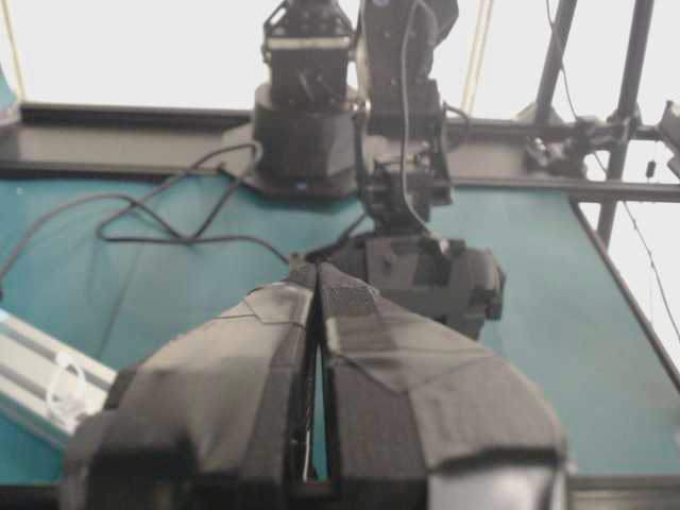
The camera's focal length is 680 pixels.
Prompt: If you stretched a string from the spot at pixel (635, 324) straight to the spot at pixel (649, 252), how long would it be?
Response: Approximately 6.1 inches.

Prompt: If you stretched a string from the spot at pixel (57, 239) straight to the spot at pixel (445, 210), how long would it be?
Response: Approximately 16.4 inches.

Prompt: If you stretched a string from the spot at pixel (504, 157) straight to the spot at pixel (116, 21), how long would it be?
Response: Approximately 36.5 inches.

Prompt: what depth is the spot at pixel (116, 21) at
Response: Roughly 55.9 inches from the viewpoint.

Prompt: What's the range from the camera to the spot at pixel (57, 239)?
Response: Estimated at 27.1 inches.

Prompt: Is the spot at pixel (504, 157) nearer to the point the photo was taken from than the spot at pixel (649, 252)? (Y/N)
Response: N

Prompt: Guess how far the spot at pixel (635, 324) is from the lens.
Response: About 23.9 inches.

